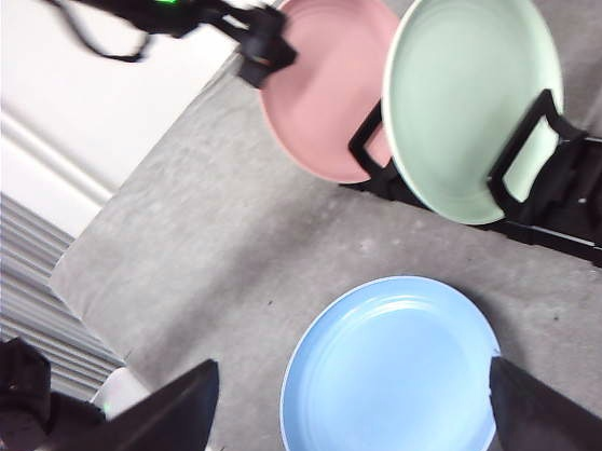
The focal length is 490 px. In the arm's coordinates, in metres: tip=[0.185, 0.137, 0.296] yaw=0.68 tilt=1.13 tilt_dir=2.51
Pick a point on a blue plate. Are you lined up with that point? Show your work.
Blue plate: at (387, 395)
Where the gripper would land if lowered straight down: below the picture
Gap right in the picture ≈ -0.109 m
Gap up in the picture ≈ 0.118 m
Picture right, in the arm's axes = (cos(yaw), sin(yaw)) = (cos(0.68), sin(0.68)) = (0.778, 0.629)
Picture up, in the arm's axes = (-sin(yaw), cos(yaw)) = (-0.629, 0.778)
Move = gap right × picture right + gap up × picture up = -0.109 × (0.778, 0.629) + 0.118 × (-0.629, 0.778) = (-0.159, 0.023) m
Target = tip + move = (0.185, 0.137) + (-0.159, 0.023) = (0.026, 0.160) m
Distance to move = √((-0.159)² + 0.023²) = 0.161 m
Lined up (within 0.02 m)? 0.161 ≥ 0.02, so no
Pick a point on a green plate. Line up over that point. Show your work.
Green plate: at (468, 101)
Where the gripper would land if lowered straight down: below the picture
Gap right in the picture ≈ 0.026 m
Gap up in the picture ≈ 0.316 m
Picture right, in the arm's axes = (cos(yaw), sin(yaw)) = (cos(0.68), sin(0.68)) = (0.778, 0.629)
Picture up, in the arm's axes = (-sin(yaw), cos(yaw)) = (-0.629, 0.778)
Move = gap right × picture right + gap up × picture up = 0.026 × (0.778, 0.629) + 0.316 × (-0.629, 0.778) = (-0.179, 0.262) m
Target = tip + move = (0.185, 0.137) + (-0.179, 0.262) = (0.006, 0.399) m
Distance to move = √((-0.179)² + 0.262²) = 0.317 m
Already lined up (within 0.02 m)? 0.317 ≥ 0.02, so no
